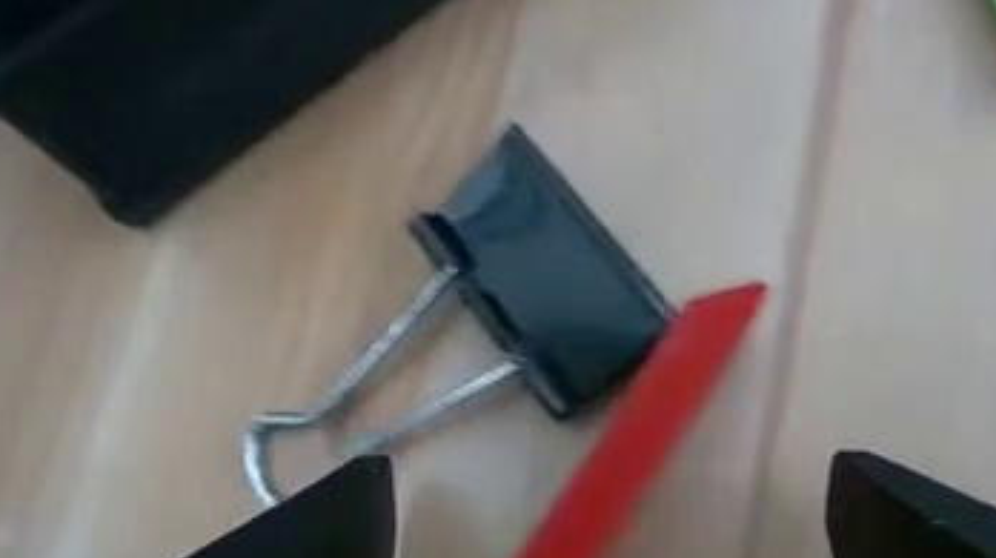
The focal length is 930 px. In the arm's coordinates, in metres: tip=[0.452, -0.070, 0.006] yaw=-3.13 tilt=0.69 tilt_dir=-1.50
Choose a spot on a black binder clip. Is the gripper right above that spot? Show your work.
Black binder clip: pixel (542, 301)
Going straight down, the gripper lands at: (618, 499)
Gap right in the picture ~ -0.009 m
Gap up in the picture ~ 0.026 m
Picture right, in the arm's axes = (cos(yaw), sin(yaw)) = (cos(-3.13), sin(-3.13)) = (-1.000, -0.012)
Picture up, in the arm's axes = (-sin(yaw), cos(yaw)) = (0.012, -1.000)
Move = gap right * picture right + gap up * picture up = -0.009 * (-1.000, -0.012) + 0.026 * (0.012, -1.000) = (0.009, -0.026) m
Target = tip + move = (0.452, -0.070) + (0.009, -0.026) = (0.461, -0.096) m
Distance to move = sqrt(0.009**2 + (-0.026)**2) = 0.028 m
Lined up (within 0.02 m)? 0.028 >= 0.02, so no
